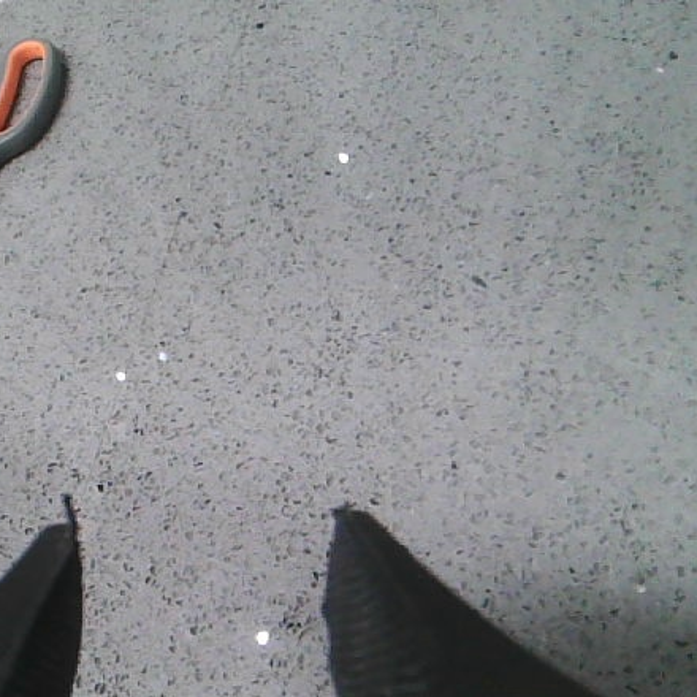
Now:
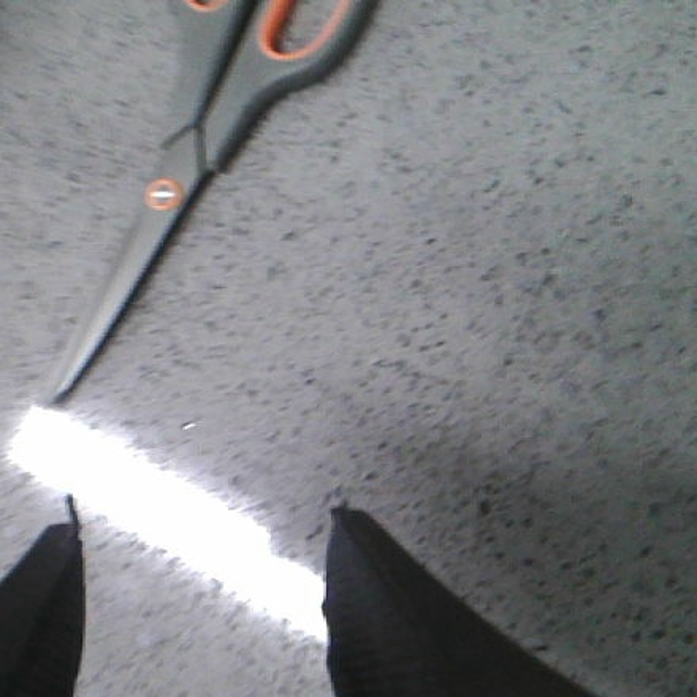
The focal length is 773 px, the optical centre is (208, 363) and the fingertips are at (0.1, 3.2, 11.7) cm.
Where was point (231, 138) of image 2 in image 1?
out of view
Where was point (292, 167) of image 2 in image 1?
[16, 197]
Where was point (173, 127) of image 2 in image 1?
out of view
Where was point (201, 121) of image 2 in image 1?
out of view
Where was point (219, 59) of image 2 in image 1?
out of view
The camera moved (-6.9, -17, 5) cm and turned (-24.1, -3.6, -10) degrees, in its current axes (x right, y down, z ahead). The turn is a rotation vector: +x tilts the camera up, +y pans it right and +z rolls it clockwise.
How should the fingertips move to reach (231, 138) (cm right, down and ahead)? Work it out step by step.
In image 1: out of view, so can't triangulate
Depth ≈ 25.5 cm
Right of the camera = (x − centre x) × depth ÷ focal length = (231 − 208) × 25.5 ÷ 773 = 0.8 cm
Down from the camera = (y − centre y) × depth ÷ focal length = (138 − 363) × 25.5 ÷ 773 = -7.4 cm
Offset = (right, down, depth) − fingertips = (0.8, -7.4, 25.5) − (0.1, 3.2, 11.7) = (0.7, -10.6, 13.8) cm
Would the fingertips close on that exact spot? no
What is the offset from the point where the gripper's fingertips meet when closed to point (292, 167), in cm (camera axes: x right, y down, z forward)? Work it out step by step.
In image 1: (16, 197)
Lens distortion: small
With the camera's turn undone = (16, 197) rotated by (24.1, 3.6, 10) degrees = (102, -232)
Shift in y = -232 − 167 = -399 px
Pixels from centre = -232 − 363 = -595 px
Depth = (focal length × move down − pixels from centre × move ahead) ÷ shift = (773 × (-17) − (-595) × 5) ÷ (-399) = (-13141 − (-2975)) ÷ (-399) = -10166 ÷ (-399) = 25.5 cm
Right of the camera = (x − centre x) × depth ÷ focal length = (292 − 208) × 25.5 ÷ 773 = 2.8 cm
Down from the camera = (y − centre y) × depth ÷ focal length = (167 − 363) × 25.5 ÷ 773 = -6.5 cm
Offset = (right, down, depth) − fingertips = (2.8, -6.5, 25.5) − (0.1, 3.2, 11.7) = (2.7, -9.7, 13.8) cm
Would the fingertips close on that exact spot? no
